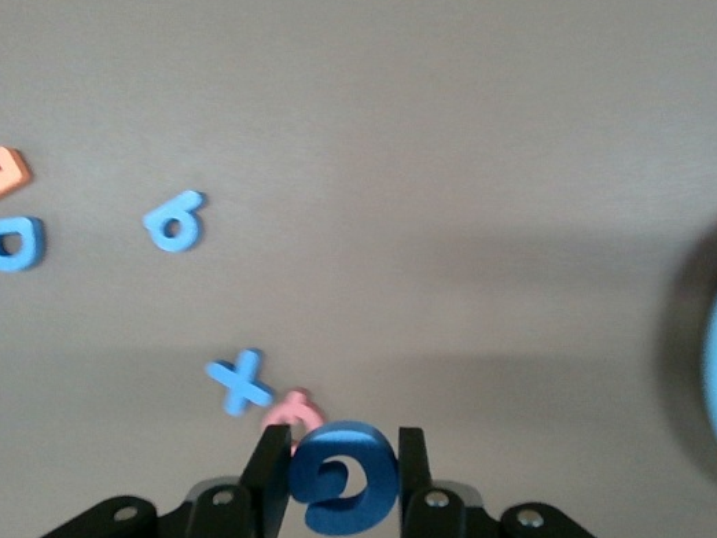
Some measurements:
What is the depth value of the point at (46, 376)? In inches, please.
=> 12.1 in
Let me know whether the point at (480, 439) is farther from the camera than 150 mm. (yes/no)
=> yes
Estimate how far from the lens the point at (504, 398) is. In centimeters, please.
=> 29.6 cm
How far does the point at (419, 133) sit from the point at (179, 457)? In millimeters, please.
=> 228 mm
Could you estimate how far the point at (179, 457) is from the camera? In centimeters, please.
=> 30.8 cm
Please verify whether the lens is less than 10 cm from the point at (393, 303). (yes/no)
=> no
